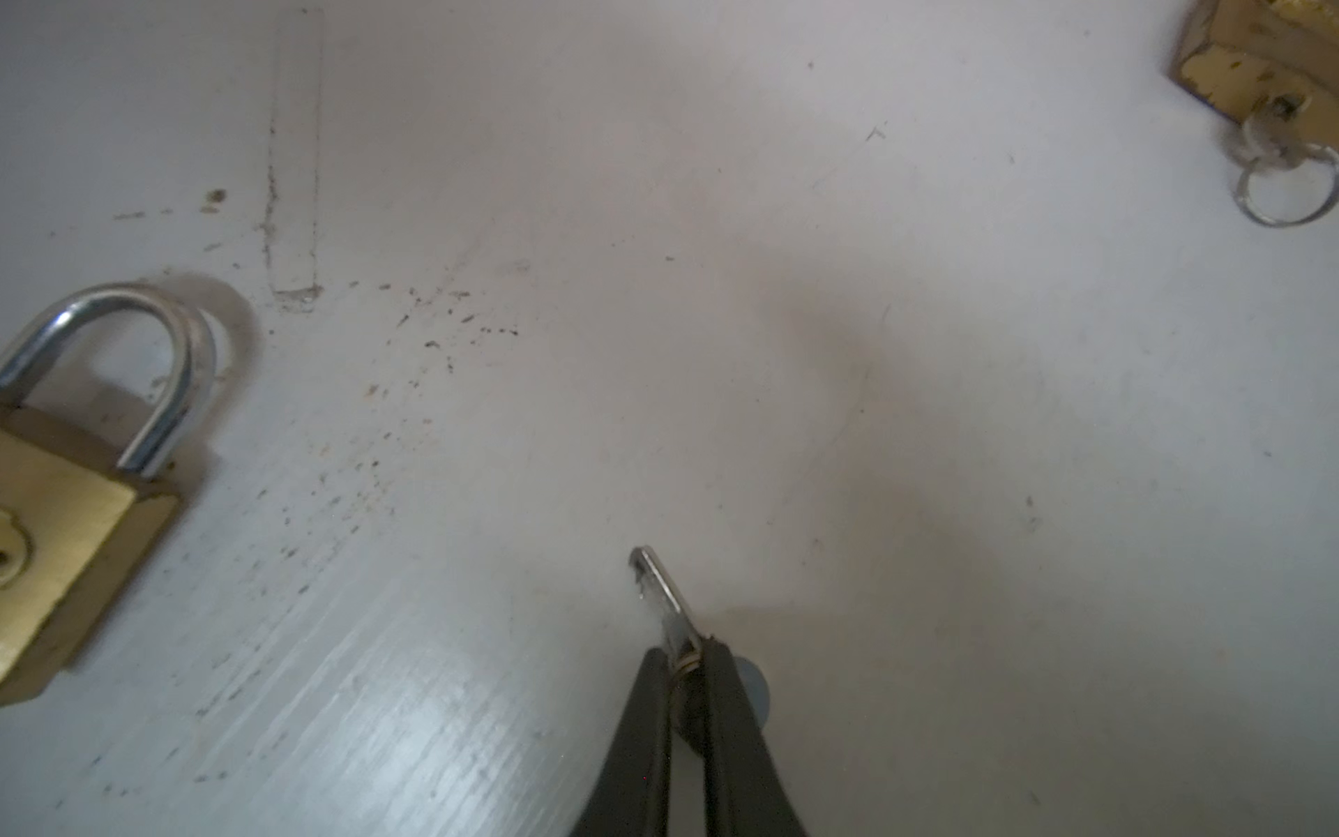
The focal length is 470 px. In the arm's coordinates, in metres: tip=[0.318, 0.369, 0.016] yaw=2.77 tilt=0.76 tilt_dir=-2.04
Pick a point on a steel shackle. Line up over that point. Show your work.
Steel shackle: pixel (150, 455)
Going straight down, the gripper lands at: (678, 667)
Offset right in the image ≈ -0.106 m
Offset up in the image ≈ 0.040 m
Image right, in the arm's axes = (cos(yaw), sin(yaw)) = (cos(2.77), sin(2.77)) = (-0.932, 0.363)
Image up, in the arm's axes = (-sin(yaw), cos(yaw)) = (-0.363, -0.932)
Move = offset right × image right + offset up × image up = -0.106 × (-0.932, 0.363) + 0.040 × (-0.363, -0.932) = (0.084, -0.076) m
Target = tip + move = (0.318, 0.369) + (0.084, -0.076) = (0.402, 0.293) m
Length of the move = √(0.084² + (-0.076)²) = 0.113 m
Lined up before the move (within 0.02 m)? 0.113 ≥ 0.02, so no
